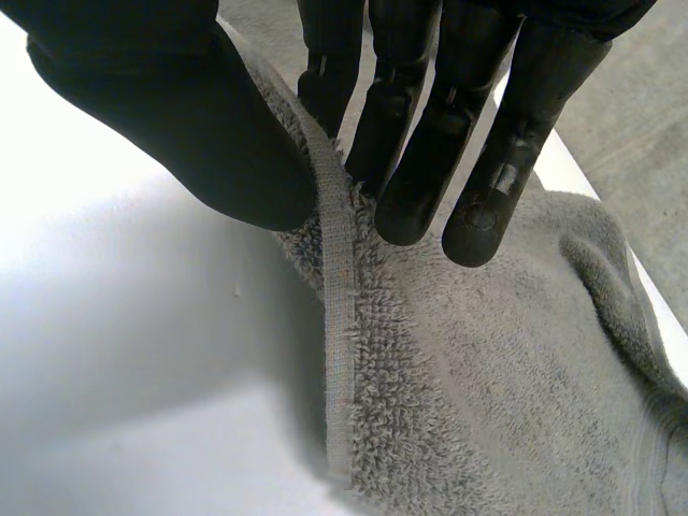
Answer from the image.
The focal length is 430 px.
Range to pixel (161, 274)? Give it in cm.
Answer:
about 14.3 centimetres
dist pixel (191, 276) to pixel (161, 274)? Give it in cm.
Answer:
about 1.0 centimetres
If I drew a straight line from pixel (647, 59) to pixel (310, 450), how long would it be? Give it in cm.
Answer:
about 69.1 centimetres
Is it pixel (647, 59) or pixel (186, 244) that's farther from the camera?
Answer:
pixel (647, 59)
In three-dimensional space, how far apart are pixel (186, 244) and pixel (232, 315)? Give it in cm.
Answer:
about 3.0 centimetres
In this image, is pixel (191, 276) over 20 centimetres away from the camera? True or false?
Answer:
false
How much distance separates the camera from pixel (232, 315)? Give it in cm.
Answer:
about 14.9 centimetres
